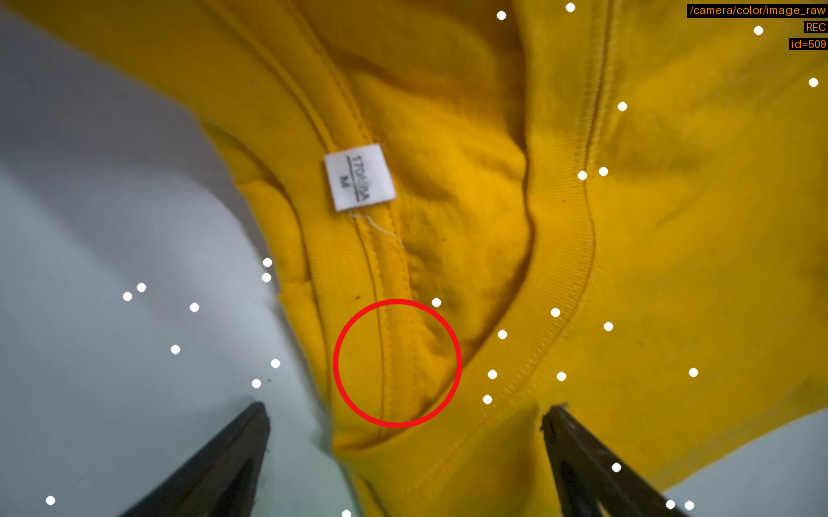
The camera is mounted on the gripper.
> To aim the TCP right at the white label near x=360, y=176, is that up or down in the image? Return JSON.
{"estimate": "up"}
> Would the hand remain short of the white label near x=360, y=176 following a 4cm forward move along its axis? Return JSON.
{"estimate": false}
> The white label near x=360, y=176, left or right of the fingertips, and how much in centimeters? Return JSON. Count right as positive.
{"right_cm": -1.4}
